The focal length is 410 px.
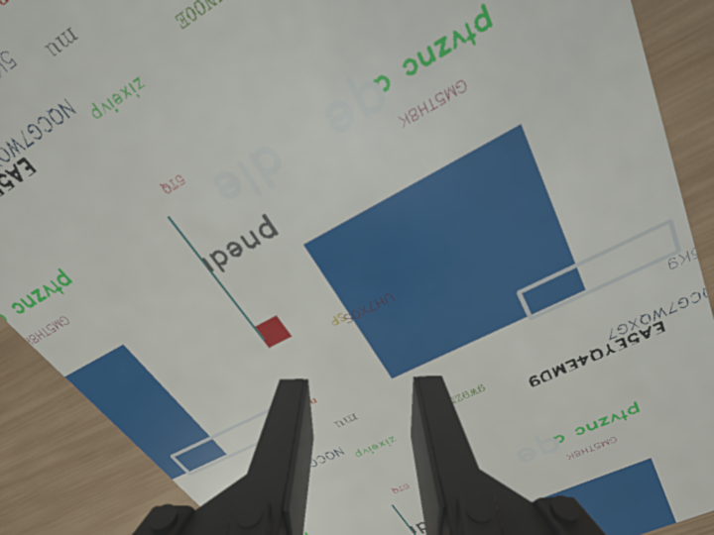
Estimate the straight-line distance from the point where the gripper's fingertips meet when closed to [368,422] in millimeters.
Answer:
50

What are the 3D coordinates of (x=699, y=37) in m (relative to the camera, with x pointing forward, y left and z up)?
(0.107, -0.090, 0.060)

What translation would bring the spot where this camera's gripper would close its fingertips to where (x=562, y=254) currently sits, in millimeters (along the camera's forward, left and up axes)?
(18, -65, 43)

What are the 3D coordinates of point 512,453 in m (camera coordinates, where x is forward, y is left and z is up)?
(0.164, -0.062, -0.075)

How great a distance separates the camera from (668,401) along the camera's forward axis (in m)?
0.15

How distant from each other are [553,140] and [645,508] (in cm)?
16.8

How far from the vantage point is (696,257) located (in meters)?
0.13

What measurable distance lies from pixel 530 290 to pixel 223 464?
5.35 inches

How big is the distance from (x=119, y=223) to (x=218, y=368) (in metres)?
0.06

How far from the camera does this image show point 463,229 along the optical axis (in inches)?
5.01

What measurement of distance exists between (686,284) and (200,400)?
0.17 meters

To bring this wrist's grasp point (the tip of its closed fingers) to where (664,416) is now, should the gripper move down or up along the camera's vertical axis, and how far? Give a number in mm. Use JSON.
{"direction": "down", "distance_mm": 19}

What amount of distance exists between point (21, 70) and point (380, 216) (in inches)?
4.13

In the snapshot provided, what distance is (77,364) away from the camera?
0.479 feet

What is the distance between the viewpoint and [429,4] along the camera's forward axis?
104 mm

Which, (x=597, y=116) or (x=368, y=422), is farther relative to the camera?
(x=368, y=422)

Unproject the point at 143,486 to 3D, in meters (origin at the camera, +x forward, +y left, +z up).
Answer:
(0.171, 0.089, -0.092)

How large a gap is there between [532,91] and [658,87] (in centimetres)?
3.5

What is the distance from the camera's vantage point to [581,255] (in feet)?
0.43

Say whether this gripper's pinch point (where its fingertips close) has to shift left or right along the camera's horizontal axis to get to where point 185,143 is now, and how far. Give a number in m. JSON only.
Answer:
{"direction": "left", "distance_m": 0.050}

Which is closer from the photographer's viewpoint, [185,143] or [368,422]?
[185,143]

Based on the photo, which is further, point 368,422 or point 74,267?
point 368,422

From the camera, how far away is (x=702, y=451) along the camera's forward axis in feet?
0.54

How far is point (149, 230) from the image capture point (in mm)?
127

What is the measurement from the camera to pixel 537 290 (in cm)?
13.6
